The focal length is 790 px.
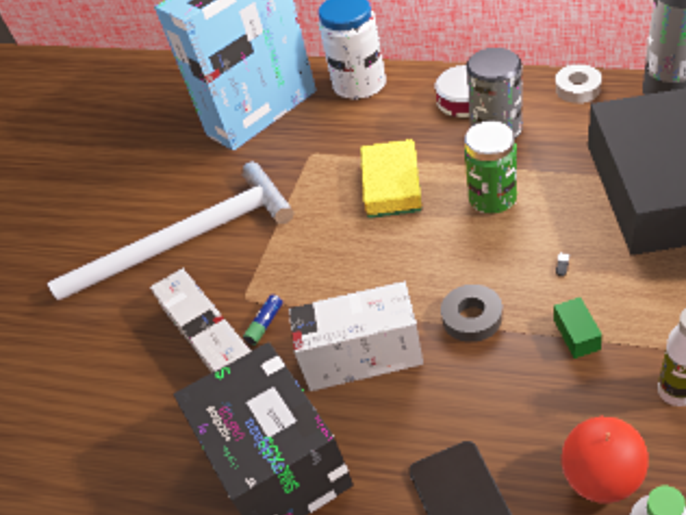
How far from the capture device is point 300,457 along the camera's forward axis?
0.722 metres

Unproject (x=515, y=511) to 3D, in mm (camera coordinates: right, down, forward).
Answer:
(168, 249, 743)

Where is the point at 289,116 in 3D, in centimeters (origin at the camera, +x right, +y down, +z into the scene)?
(-7.5, -20.8, 124.2)

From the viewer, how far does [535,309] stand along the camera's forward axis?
90.8 centimetres

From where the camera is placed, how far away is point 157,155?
123.1 cm

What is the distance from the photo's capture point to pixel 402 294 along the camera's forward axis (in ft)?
2.832

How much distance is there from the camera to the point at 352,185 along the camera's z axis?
1.111 metres

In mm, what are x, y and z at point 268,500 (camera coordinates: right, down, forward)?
(-70, 227, 737)

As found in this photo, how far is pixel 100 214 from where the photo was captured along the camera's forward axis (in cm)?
116.3

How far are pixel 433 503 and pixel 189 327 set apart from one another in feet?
1.160

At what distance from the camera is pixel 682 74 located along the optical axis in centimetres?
107.2

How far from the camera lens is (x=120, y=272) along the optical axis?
1.077 meters

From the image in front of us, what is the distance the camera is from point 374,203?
1.041 metres
